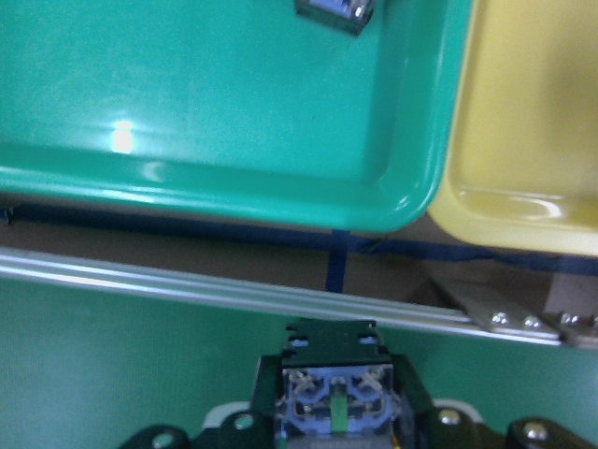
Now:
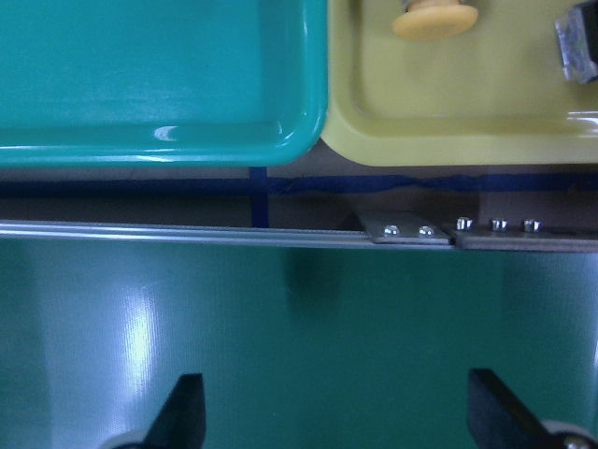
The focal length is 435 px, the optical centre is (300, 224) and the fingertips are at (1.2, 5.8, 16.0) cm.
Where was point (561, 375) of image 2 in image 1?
out of view
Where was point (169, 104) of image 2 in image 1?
[269, 151]
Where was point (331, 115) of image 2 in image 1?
[441, 190]
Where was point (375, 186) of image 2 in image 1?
[456, 256]
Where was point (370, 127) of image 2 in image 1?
[470, 202]
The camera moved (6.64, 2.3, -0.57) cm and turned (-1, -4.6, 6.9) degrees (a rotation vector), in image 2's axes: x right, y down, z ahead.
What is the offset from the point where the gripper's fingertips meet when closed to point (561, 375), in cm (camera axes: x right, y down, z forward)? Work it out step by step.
Same point in image 1: out of view, so can't triangulate
Estimated depth: about 18.8 cm
Right of the camera = (x - centre x) * depth / focal length = (561 - 300) * 18.8 / 435 = 11.3 cm
Down from the camera = (y - centre y) * depth / focal length = (375 - 224) * 18.8 / 435 = 6.5 cm
From the fingertips = (right, down, depth) - fingertips = (11.3, 6.5, 18.8) - (1.2, 5.8, 16.0) = (10.1, 0.7, 2.8) cm
Between the fingers? no
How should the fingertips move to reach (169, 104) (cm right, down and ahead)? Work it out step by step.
Same point in image 1: (269, 151)
Lens distortion: small
With the camera's turn undone = (269, 151) rotated by (1, 4.6, -6.9) degrees = (295, 146)
Shift in x = 295 - 169 = 126 px
Pixels from centre = 295 - 300 = -5 px
Depth = (focal length * move right - pixels from centre * move ahead) / shift = (435 * 6.64 - (-5) * (-0.57)) / 126 = (2888.4 - 2.85) / 126 = 2885.55 / 126 = 22.9 cm
Right of the camera = (x - centre x) * depth / focal length = (169 - 300) * 22.9 / 435 = -6.9 cm
Down from the camera = (y - centre y) * depth / focal length = (104 - 224) * 22.9 / 435 = -6.3 cm
From the fingertips = (right, down, depth) - fingertips = (-6.9, -6.3, 22.9) - (1.2, 5.8, 16.0) = (-8.1, -12.1, 6.9) cm
Between the fingers? no
